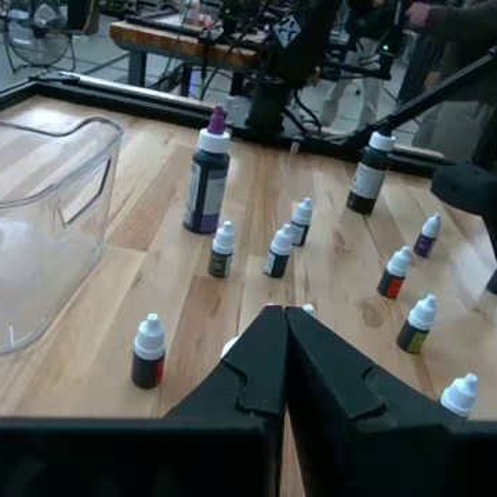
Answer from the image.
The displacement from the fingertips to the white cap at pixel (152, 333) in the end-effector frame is three inches left, three inches down and five inches forward.
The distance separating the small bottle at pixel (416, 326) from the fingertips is ten inches.
